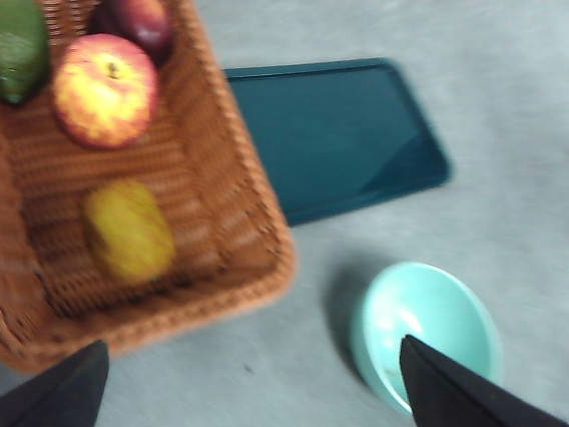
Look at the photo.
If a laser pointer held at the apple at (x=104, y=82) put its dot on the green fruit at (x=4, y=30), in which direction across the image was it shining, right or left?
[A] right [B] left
B
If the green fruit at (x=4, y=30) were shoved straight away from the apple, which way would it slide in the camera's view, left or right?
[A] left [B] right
A
